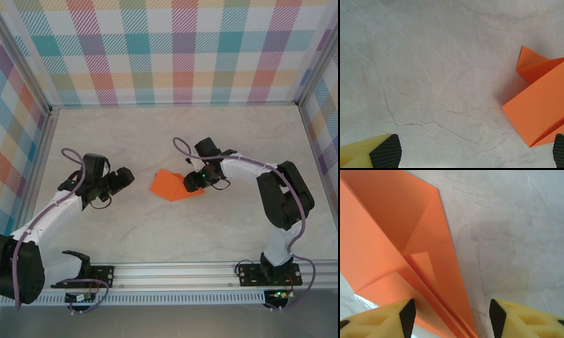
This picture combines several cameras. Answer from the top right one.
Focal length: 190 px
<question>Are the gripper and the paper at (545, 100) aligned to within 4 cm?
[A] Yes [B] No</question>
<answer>B</answer>
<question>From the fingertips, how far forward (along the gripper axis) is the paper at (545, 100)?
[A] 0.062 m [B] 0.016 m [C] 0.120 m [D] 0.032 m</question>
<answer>C</answer>
